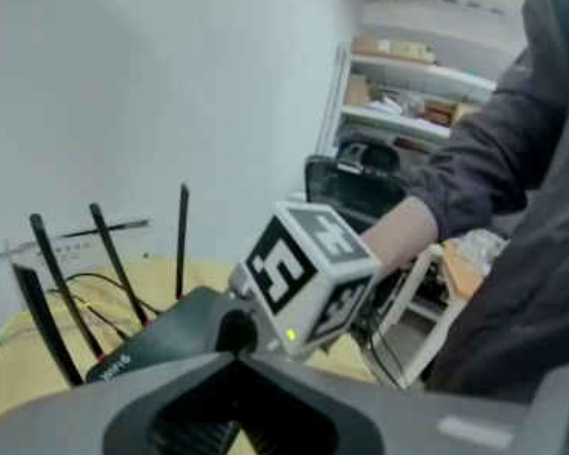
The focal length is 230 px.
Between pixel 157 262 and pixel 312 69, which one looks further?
pixel 312 69

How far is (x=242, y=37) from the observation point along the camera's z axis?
0.584 meters

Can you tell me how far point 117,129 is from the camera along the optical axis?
14.26 inches

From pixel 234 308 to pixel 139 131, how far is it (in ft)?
1.406

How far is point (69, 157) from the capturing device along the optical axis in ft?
0.965

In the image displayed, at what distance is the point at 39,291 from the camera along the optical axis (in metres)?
0.085

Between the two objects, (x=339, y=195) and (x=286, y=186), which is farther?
(x=286, y=186)

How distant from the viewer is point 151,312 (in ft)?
1.072

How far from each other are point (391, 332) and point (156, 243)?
5.774ft

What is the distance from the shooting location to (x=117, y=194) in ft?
1.316

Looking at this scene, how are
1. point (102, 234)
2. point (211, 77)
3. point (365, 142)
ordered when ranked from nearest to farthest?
1. point (102, 234)
2. point (211, 77)
3. point (365, 142)

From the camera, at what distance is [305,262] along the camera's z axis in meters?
0.130

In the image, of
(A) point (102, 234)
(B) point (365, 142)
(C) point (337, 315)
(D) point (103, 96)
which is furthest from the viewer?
(B) point (365, 142)

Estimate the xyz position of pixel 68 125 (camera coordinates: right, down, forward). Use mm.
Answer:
(-356, -190, 275)

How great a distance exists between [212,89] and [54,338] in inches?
25.17

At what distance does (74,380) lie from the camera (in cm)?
10.4

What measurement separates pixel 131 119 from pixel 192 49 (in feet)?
0.773

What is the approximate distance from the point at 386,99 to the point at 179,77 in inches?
73.99

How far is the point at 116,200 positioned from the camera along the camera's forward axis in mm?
402

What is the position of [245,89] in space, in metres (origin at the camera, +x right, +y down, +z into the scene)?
(-0.107, -0.434, 0.672)

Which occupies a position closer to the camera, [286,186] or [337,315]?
[337,315]

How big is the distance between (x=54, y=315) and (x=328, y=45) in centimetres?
199.3

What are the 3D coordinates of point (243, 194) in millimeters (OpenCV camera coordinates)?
(-145, -122, 832)
